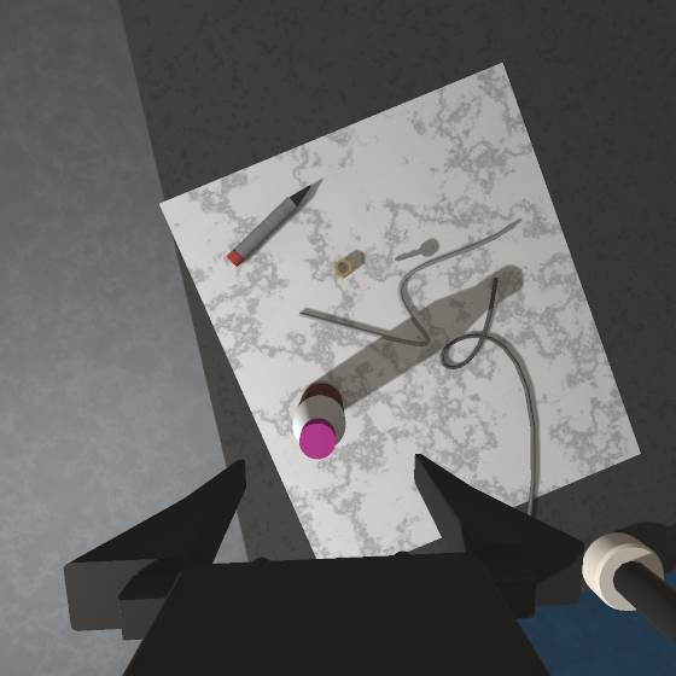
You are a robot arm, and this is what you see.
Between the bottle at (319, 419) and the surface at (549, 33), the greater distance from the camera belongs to the surface at (549, 33).
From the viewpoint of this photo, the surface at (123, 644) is 1127 millimeters away.
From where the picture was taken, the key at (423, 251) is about 334 millimeters away.
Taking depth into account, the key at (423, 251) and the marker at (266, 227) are 188 millimeters apart.
